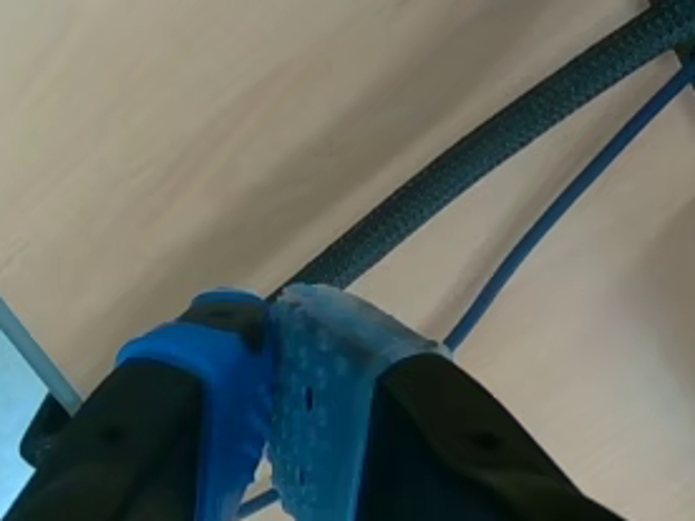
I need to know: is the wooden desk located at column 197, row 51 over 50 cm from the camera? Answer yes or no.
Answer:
No
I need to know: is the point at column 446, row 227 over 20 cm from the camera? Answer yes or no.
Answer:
Yes
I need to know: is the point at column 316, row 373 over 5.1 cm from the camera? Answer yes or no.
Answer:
Yes
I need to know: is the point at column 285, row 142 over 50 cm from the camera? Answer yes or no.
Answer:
No
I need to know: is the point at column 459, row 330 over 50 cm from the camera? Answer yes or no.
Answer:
No
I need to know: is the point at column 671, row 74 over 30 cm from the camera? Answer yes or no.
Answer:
Yes
